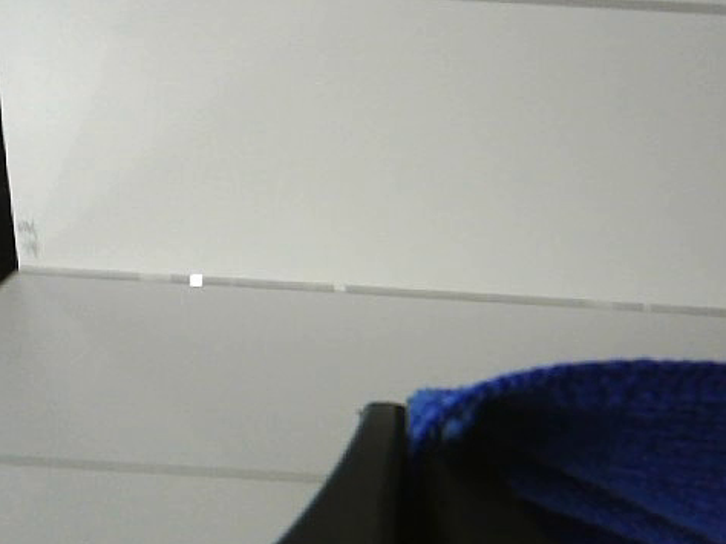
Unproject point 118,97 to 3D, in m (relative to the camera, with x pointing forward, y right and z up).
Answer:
(1.075, -0.337, 0.243)

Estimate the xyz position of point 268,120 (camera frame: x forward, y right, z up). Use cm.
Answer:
(105.2, -13.0, 21.0)

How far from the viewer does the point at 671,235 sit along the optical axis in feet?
3.339

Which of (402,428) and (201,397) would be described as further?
(201,397)

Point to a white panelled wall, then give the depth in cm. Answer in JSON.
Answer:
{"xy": [383, 140], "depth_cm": 103.5}

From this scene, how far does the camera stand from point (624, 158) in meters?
0.994

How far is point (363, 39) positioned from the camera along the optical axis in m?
0.997

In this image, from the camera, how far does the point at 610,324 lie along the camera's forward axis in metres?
1.019

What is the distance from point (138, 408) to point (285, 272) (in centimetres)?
34.0

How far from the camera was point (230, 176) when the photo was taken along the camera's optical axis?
1.086 meters

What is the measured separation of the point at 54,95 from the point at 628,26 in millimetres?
782

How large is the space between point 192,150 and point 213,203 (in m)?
0.078

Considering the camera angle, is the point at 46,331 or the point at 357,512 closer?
the point at 357,512

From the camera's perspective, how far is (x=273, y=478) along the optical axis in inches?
28.77

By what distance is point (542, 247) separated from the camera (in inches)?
41.22

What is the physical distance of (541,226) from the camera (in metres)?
1.038

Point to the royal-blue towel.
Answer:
(690, 492)

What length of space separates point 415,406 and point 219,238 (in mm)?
1026
